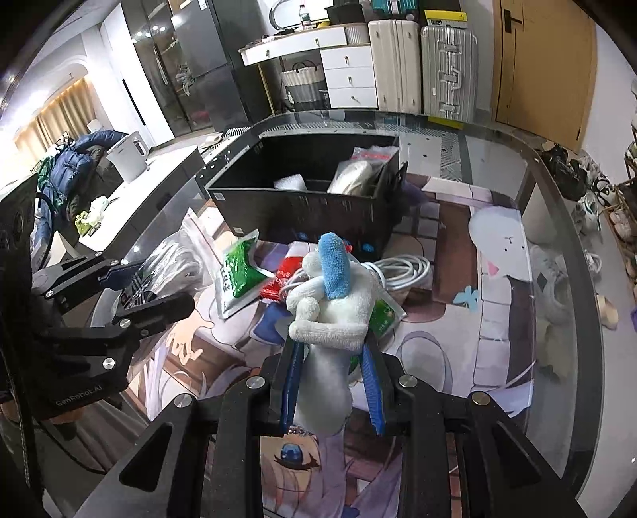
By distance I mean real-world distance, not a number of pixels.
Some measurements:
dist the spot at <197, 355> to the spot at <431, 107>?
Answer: 66.4 inches.
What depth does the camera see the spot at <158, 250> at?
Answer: 5.6 inches.
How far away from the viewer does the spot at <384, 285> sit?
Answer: 7.1 inches.
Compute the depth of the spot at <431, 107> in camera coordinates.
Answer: 46.3 inches.
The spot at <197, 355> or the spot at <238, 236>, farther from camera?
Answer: The spot at <238, 236>.
